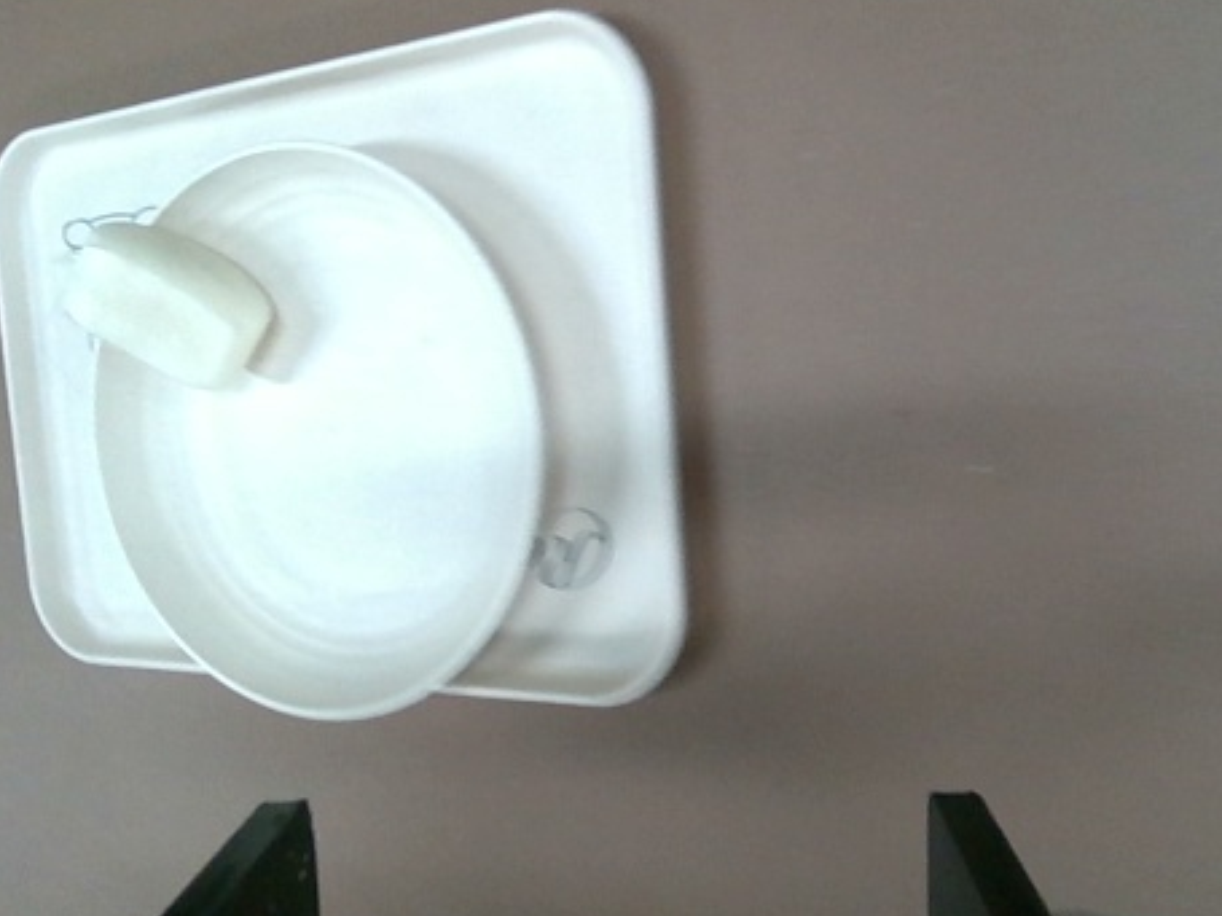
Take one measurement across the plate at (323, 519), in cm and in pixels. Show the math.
Actual span ≈ 19.5 cm
Opposite edges: (319, 146), (319, 715)
Apparent span = 715 - 146 = 569 px
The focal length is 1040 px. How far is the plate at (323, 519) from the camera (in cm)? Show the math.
Depth = focal length * actual span / apparent span = 1040 * 19.5 / 569 = 35.6 cm
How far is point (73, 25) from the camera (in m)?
0.414
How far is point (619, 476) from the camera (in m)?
0.333
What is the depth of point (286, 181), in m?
0.357
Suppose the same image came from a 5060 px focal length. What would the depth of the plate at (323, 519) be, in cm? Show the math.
Depth = focal length * actual span / apparent span = 5060 * 19.5 / 569 = 173.4 cm
